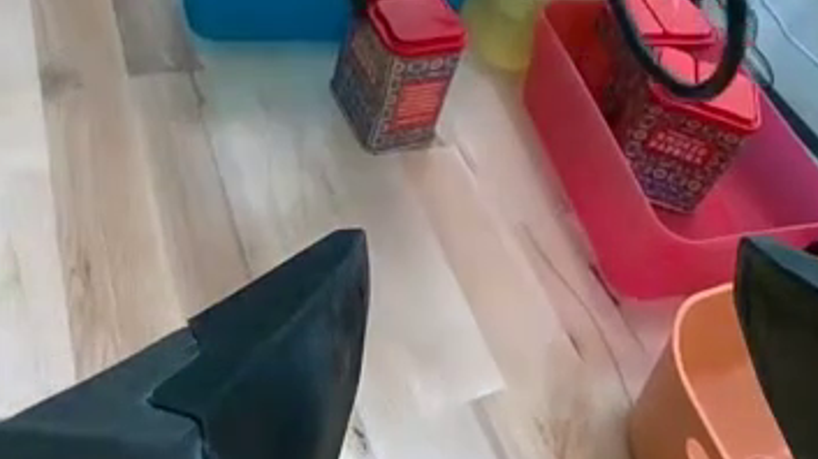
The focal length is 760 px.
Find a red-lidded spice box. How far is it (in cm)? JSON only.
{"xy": [409, 38], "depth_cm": 37.7}
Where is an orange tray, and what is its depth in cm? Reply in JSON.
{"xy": [712, 455], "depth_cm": 27.9}
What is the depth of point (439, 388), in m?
0.337
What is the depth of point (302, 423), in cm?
7.9
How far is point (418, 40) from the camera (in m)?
0.379
